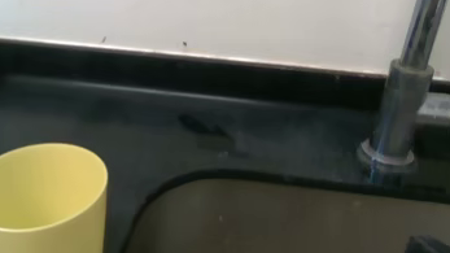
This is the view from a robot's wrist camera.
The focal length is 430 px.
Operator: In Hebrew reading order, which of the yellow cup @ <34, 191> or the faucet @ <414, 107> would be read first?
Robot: the faucet
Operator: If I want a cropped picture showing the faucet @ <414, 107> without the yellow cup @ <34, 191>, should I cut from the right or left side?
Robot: left
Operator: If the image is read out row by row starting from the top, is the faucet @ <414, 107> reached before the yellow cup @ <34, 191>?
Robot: yes
